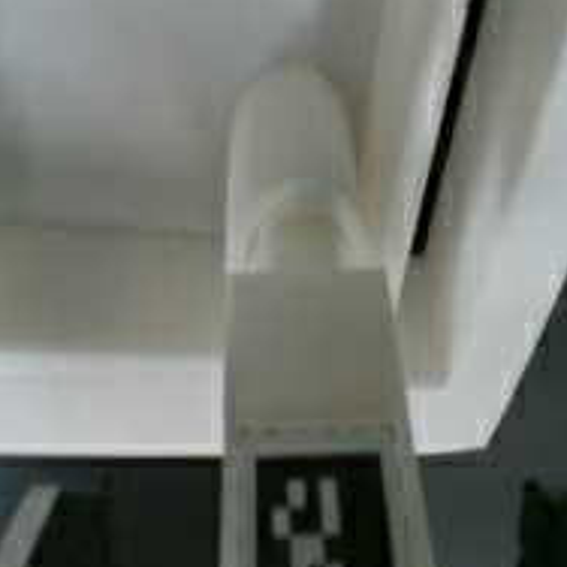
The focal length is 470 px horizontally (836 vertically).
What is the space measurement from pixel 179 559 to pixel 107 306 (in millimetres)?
126

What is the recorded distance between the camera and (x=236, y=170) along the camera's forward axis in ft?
0.376

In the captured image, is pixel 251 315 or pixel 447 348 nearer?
pixel 251 315

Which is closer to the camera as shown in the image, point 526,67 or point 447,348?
point 526,67

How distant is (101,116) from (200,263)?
3.4 cm

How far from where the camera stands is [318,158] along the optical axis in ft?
0.352

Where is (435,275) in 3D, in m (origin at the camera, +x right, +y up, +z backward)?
(0.047, 0.001, -0.146)

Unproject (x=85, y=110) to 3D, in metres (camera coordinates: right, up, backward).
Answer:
(-0.051, 0.025, -0.124)

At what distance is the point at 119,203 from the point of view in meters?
0.137

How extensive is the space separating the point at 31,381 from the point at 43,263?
0.018 metres

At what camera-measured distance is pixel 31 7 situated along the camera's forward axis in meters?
0.113

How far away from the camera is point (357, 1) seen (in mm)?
115

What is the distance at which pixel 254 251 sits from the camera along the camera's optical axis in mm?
104

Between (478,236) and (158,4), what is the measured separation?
0.280 feet

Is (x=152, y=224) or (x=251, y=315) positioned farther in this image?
(x=152, y=224)

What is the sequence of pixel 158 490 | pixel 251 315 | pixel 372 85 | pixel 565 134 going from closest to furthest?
pixel 251 315, pixel 565 134, pixel 372 85, pixel 158 490

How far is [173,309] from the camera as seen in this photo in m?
0.131

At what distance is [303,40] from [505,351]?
7.2 centimetres

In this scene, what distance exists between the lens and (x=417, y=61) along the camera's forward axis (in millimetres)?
107

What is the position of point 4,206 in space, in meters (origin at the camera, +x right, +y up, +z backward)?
(-0.078, 0.012, -0.134)

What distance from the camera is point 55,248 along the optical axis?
13.5cm

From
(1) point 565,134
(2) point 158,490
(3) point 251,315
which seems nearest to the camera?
(3) point 251,315

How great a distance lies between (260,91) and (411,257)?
0.065 m
